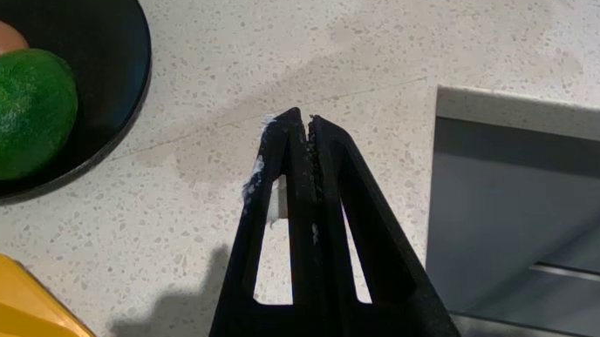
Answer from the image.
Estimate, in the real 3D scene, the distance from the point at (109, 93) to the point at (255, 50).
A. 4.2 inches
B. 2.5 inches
A. 4.2 inches
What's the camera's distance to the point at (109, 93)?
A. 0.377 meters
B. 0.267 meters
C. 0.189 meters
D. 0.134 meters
A. 0.377 meters
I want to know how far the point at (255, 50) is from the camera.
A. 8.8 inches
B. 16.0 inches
B. 16.0 inches
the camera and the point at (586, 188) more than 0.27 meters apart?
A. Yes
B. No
A. Yes
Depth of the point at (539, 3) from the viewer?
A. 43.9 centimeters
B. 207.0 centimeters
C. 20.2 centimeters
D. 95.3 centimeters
A. 43.9 centimeters
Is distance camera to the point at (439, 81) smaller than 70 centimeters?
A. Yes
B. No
A. Yes
